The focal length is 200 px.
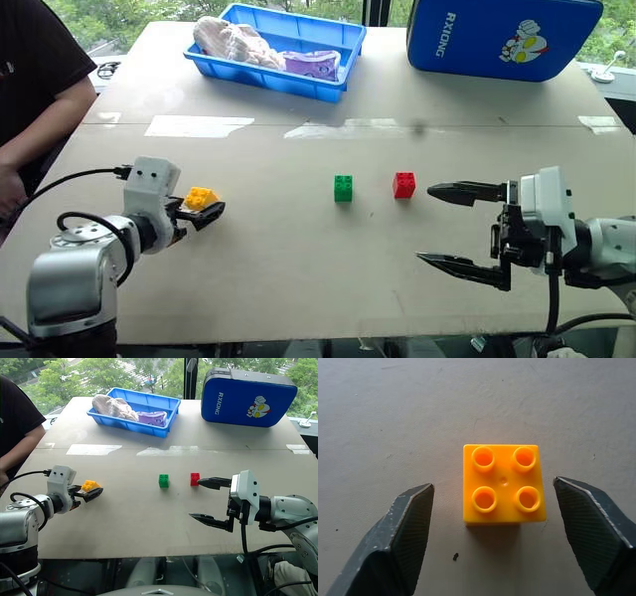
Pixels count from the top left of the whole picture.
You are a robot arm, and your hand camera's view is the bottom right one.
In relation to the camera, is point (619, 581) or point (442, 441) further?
point (442, 441)

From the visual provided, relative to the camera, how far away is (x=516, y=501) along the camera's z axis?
0.087 metres

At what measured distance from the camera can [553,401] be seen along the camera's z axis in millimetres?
145

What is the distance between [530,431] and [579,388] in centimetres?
5.7

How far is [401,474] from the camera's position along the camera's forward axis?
0.122m

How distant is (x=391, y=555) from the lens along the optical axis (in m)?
0.058

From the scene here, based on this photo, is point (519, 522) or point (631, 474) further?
point (631, 474)

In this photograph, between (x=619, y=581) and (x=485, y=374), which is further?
(x=485, y=374)

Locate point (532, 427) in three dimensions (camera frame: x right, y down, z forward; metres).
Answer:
(0.039, -0.036, 0.137)

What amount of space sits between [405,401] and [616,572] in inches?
5.90

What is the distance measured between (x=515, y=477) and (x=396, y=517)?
0.177 feet

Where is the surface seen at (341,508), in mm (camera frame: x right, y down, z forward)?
(-79, 18, 113)

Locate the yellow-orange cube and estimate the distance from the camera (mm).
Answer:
(504, 481), 91 mm

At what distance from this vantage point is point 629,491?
0.409 feet

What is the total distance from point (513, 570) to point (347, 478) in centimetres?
11.2

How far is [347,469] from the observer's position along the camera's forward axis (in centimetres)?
12.2

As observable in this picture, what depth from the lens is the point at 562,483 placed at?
3.64 inches

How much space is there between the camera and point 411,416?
0.446ft
